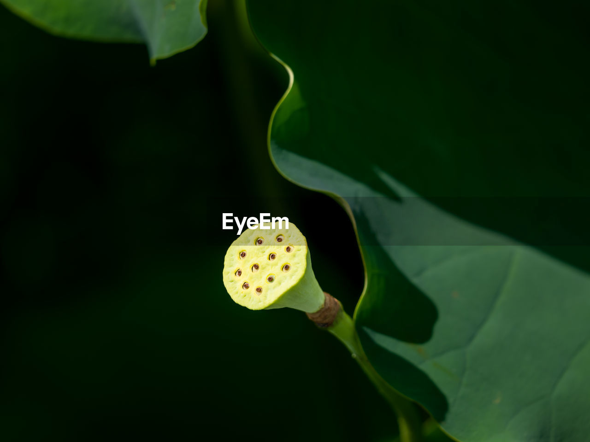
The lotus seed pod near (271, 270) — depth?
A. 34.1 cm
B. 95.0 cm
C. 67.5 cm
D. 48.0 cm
A. 34.1 cm
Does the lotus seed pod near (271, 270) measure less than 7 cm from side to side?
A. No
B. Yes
B. Yes
